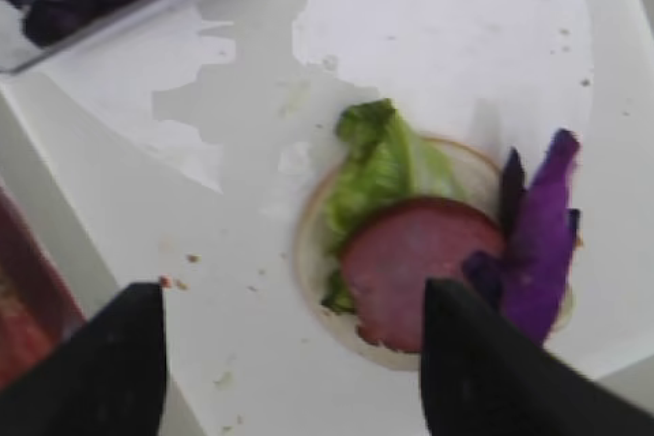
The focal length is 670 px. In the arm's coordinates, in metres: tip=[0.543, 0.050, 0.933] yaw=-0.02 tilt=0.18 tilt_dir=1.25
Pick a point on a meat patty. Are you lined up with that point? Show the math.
Meat patty: at (420, 240)
Where the gripper would land: (268, 173)
Gap right in the image ≈ 0.051 m
Gap up in the image ≈ -0.017 m
Image right, in the arm's axes = (cos(yaw), sin(yaw)) = (cos(-0.02), sin(-0.02)) = (1.000, -0.020)
Image up, in the arm's axes = (-sin(yaw), cos(yaw)) = (0.020, 1.000)
Move = gap right × image right + gap up × image up = 0.051 × (1.000, -0.020) + (-0.017) × (0.020, 1.000) = (0.051, -0.018) m
Goal = tip + move = (0.543, 0.050) + (0.051, -0.018) = (0.594, 0.032) m
Length of the move = √(0.051² + (-0.018)²) = 0.054 m
Lined up (within 0.02 m)? 0.054 ≥ 0.02, so no
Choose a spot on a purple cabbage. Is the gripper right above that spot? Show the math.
Purple cabbage: at (523, 282)
Where the gripper would land: (268, 173)
Gap right in the image ≈ 0.085 m
Gap up in the image ≈ -0.029 m
Image right, in the arm's axes = (cos(yaw), sin(yaw)) = (cos(-0.02), sin(-0.02)) = (1.000, -0.020)
Image up, in the arm's axes = (-sin(yaw), cos(yaw)) = (0.020, 1.000)
Move = gap right × image right + gap up × image up = 0.085 × (1.000, -0.020) + (-0.029) × (0.020, 1.000) = (0.084, -0.031) m
Goal = tip + move = (0.543, 0.050) + (0.084, -0.031) = (0.627, 0.019) m
Length of the move = √(0.084² + (-0.031)²) = 0.090 m
Lined up (within 0.02 m)? 0.090 ≥ 0.02, so no
